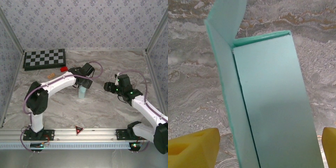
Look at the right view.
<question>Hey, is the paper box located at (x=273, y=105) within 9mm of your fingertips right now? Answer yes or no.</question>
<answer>No</answer>
